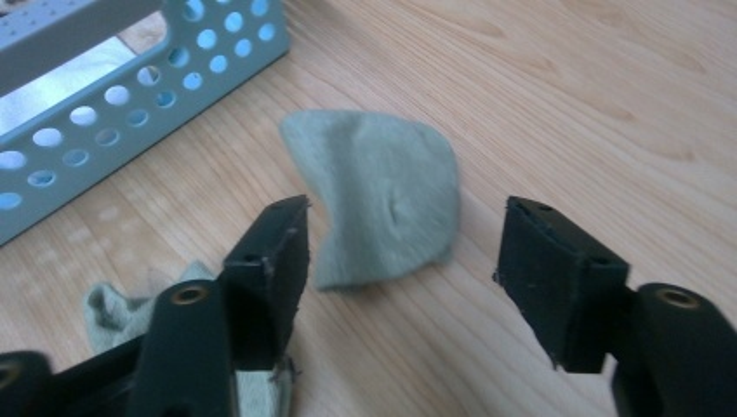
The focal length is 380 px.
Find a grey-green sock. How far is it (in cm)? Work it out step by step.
Position in the image: (374, 160)
Endpoints: (360, 112), (397, 276)
Span in pixels = sqrt((397 - 360)^2 + (276 - 112)^2) = 168 px
True span ≈ 7.5 cm
Distance = focal length * true span / span in pixels = 380 * 7.5 / 168 = 17.0 cm
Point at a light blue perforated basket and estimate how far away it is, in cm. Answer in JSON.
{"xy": [68, 148], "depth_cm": 15.5}
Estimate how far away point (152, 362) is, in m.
0.05
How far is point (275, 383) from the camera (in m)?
0.13
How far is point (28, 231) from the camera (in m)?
0.17
